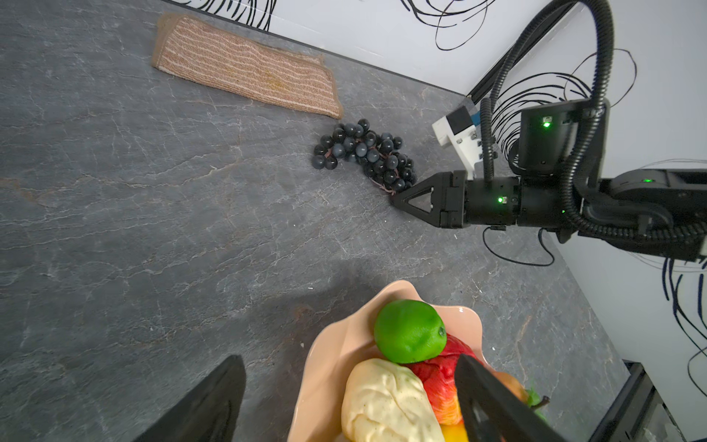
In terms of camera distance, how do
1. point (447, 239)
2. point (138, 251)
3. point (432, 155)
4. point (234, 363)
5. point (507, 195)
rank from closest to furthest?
1. point (234, 363)
2. point (138, 251)
3. point (507, 195)
4. point (447, 239)
5. point (432, 155)

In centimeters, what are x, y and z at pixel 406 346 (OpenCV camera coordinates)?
(4.4, 9.1, 19.8)

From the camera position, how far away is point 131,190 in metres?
0.231

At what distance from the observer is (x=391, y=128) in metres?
0.473

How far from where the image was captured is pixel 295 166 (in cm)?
33.0

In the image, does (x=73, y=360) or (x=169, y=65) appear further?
(x=169, y=65)

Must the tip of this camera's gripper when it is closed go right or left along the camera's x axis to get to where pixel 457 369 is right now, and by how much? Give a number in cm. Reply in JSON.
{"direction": "right", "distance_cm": 4.1}

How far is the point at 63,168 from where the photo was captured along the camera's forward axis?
0.703 ft

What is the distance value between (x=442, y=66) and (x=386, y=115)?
0.999ft

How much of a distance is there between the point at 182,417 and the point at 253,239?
0.695 ft

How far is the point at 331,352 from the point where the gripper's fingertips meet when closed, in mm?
120

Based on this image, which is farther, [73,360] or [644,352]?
[644,352]

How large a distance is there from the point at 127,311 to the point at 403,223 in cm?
32.3

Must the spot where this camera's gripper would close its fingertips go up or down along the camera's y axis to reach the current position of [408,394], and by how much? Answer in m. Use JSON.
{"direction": "down", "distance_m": 0.070}

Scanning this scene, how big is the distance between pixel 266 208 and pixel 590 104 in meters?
0.326

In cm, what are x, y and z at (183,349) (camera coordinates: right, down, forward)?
(-13.6, 9.5, 20.0)

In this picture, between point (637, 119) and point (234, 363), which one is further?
point (637, 119)

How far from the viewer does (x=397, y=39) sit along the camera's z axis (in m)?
0.549

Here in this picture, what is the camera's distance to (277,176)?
311 millimetres

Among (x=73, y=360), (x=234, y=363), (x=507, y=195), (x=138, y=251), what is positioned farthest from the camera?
(x=507, y=195)

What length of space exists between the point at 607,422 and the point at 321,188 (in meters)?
0.573

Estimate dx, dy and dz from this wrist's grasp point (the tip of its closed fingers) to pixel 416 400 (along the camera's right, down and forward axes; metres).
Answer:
(0.050, 0.073, 0.092)

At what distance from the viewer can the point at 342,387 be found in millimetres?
215

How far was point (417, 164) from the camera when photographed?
46.1 cm

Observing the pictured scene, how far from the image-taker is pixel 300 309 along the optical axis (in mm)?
255

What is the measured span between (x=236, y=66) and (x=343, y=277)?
310mm

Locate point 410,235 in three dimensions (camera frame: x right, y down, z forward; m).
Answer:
(0.090, 0.016, 0.375)
